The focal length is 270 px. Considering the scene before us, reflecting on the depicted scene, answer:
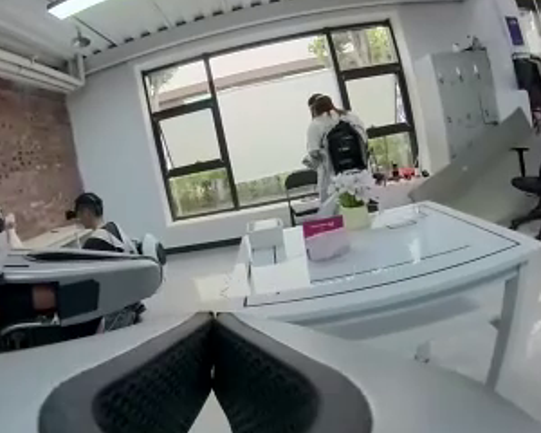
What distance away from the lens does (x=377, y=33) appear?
328.3 cm

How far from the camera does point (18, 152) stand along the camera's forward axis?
207.4cm

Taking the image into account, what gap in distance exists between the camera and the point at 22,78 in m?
1.961

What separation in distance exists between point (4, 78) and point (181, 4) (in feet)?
7.018

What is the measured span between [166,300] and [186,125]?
2.295 meters

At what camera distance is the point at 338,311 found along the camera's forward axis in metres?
0.580

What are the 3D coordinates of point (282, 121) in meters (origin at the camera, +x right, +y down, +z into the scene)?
(0.179, -1.242, 3.492)

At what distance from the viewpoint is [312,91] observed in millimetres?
3427

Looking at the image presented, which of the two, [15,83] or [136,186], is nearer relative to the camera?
[15,83]

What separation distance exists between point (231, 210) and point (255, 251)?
281.2 cm

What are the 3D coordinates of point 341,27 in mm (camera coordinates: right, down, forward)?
(1071, -2514, 3231)

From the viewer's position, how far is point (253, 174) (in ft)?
11.890

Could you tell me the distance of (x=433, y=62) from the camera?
2.718m

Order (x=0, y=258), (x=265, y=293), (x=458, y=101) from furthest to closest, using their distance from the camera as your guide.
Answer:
(x=458, y=101), (x=265, y=293), (x=0, y=258)

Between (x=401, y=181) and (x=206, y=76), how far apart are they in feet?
9.625

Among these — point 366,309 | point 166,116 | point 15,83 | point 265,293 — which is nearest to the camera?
point 366,309

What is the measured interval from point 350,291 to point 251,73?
11.220 ft

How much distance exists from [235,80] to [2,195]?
3.074 meters

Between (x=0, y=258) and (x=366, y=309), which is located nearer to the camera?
(x=0, y=258)

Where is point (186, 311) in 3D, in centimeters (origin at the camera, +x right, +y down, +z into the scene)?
(-66.2, 79.1, 213.1)

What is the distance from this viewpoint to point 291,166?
364.2cm

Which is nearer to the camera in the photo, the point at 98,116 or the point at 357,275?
the point at 357,275

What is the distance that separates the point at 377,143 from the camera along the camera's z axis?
12.117ft
